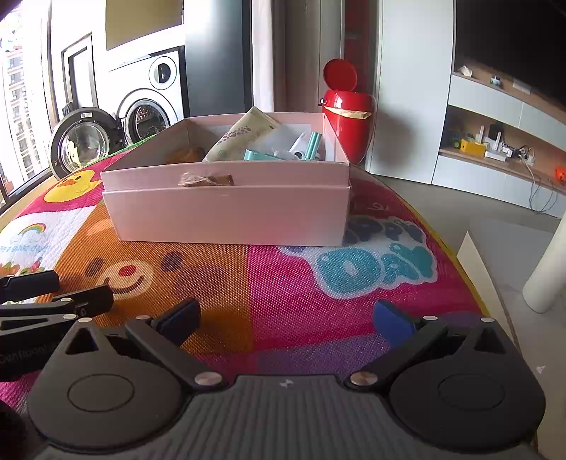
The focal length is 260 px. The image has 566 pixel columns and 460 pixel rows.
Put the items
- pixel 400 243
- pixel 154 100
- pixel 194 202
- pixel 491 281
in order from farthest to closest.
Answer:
pixel 154 100 → pixel 491 281 → pixel 400 243 → pixel 194 202

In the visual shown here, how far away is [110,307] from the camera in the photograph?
5.46 inches

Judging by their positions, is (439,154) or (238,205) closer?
(238,205)

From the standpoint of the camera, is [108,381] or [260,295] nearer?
[108,381]

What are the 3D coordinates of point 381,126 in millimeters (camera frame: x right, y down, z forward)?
(563, -667, 1406)

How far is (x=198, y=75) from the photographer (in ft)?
3.379

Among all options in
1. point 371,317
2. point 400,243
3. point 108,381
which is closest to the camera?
point 108,381

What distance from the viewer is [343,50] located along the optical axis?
1124 millimetres

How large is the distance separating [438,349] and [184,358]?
0.082 meters

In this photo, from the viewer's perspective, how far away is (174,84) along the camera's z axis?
3.473 ft

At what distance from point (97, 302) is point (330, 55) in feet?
4.678

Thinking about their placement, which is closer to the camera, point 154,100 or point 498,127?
point 154,100

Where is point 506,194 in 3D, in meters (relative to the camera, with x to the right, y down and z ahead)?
(1.551, -0.308, 1.359)

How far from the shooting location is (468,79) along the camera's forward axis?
105.8 cm

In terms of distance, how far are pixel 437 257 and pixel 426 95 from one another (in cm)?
147.8

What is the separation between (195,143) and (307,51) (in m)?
1.123

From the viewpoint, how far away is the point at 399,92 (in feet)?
4.097

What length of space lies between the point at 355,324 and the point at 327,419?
105 mm

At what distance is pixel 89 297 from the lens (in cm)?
11.9

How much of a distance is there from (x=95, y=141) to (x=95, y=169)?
1315 millimetres

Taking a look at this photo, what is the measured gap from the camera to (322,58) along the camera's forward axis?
43.43 inches

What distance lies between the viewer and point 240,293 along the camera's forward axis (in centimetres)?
16.3

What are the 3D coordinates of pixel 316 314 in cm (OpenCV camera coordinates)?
(1.7, 4.5, 15.0)
